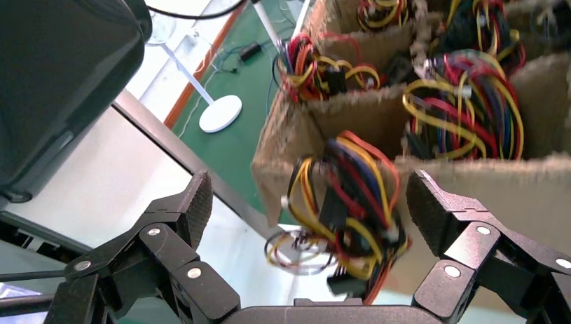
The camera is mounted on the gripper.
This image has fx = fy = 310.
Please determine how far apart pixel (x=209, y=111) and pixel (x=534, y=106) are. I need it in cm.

about 165.1 centimeters

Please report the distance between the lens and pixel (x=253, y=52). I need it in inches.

about 75.6 inches

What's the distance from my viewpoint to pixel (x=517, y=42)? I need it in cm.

about 19.8 centimeters

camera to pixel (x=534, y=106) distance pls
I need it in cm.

about 18.6 centimeters

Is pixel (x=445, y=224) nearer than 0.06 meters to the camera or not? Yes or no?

no

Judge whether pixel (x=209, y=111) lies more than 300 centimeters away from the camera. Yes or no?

no

